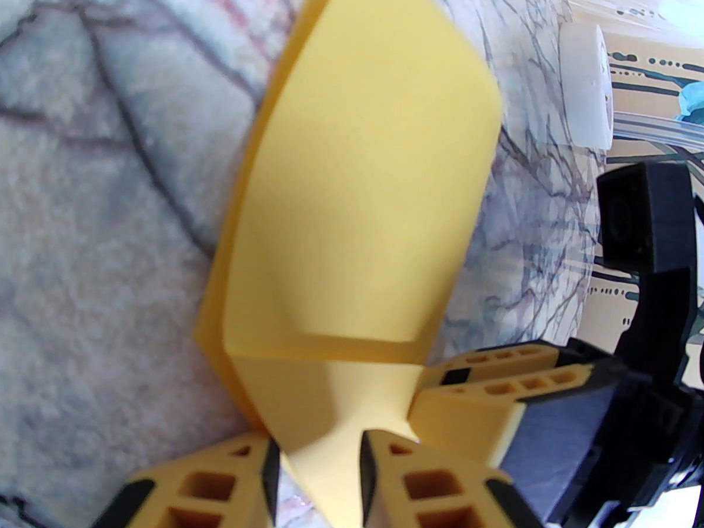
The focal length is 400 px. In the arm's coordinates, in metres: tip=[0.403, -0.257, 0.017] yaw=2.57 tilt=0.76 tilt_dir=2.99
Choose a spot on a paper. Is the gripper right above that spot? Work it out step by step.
Paper: pixel (361, 184)
Going straight down, the gripper lands at: (291, 425)
Gap right in the picture ≈ 0.023 m
Gap up in the picture ≈ 0.060 m
Picture right, in the arm's axes = (cos(yaw), sin(yaw)) = (cos(2.57), sin(2.57)) = (-0.841, 0.541)
Picture up, in the arm's axes = (-sin(yaw), cos(yaw)) = (-0.541, -0.841)
Move = gap right × picture right + gap up × picture up = 0.023 × (-0.841, 0.541) + 0.060 × (-0.541, -0.841) = (-0.052, -0.038) m
Target = tip + move = (0.403, -0.257) + (-0.052, -0.038) = (0.351, -0.295) m
Distance to move = √((-0.052)² + (-0.038)²) = 0.064 m
Lined up (within 0.02 m)? 0.064 ≥ 0.02, so no
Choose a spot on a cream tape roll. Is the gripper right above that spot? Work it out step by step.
Cream tape roll: pixel (587, 88)
Going straight down, the gripper lands at: (291, 425)
Gap right in the picture ≈ 0.266 m
Gap up in the picture ≈ 0.145 m
Picture right, in the arm's axes = (cos(yaw), sin(yaw)) = (cos(2.57), sin(2.57)) = (-0.841, 0.541)
Picture up, in the arm's axes = (-sin(yaw), cos(yaw)) = (-0.541, -0.841)
Move = gap right × picture right + gap up × picture up = 0.266 × (-0.841, 0.541) + 0.145 × (-0.541, -0.841) = (-0.302, 0.022) m
Target = tip + move = (0.403, -0.257) + (-0.302, 0.022) = (0.101, -0.235) m
Distance to move = √((-0.302)² + 0.022²) = 0.303 m
Lined up (within 0.02 m)? 0.303 ≥ 0.02, so no
